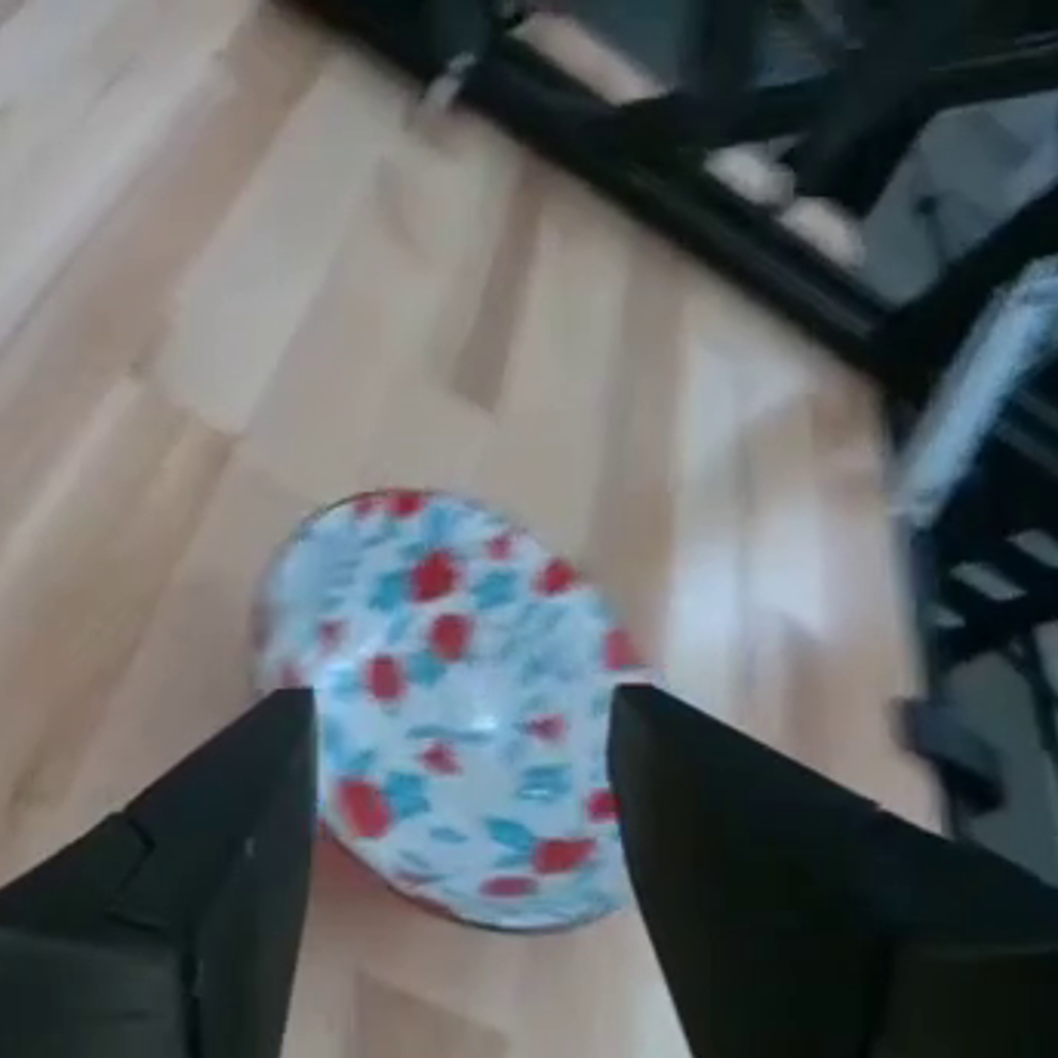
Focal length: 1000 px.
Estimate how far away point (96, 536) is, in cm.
28.8
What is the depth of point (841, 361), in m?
0.590
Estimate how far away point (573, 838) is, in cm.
26.8
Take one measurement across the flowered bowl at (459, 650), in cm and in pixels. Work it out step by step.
Actual size ≈ 11.0 cm
Opposite edges: (429, 903), (462, 498)
Apparent size = sqrt((462 - 429)^2 + (903 - 498)^2) = 406 px
